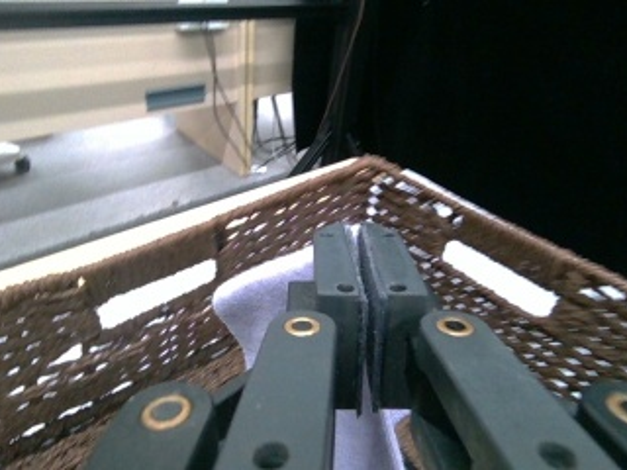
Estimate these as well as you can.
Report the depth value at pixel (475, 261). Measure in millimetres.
307mm.

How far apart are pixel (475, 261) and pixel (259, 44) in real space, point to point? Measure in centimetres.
145.8cm.

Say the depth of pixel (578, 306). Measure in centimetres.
26.3cm.

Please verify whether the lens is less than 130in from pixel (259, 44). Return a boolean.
True

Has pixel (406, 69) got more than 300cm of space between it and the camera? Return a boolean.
False

